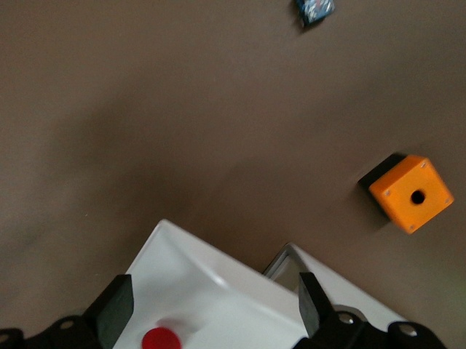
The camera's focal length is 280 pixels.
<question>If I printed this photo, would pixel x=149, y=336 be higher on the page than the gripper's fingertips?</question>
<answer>no</answer>
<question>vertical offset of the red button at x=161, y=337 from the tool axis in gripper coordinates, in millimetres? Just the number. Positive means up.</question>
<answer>-108</answer>
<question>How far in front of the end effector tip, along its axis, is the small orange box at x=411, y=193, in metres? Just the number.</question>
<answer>0.203</answer>
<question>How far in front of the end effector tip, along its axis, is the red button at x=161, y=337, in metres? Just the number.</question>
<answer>0.094</answer>
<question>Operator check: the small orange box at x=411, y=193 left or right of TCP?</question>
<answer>right</answer>
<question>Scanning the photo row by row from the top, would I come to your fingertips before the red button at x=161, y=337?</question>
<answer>yes</answer>
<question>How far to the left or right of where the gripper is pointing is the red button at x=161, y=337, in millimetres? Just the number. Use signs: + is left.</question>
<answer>59</answer>
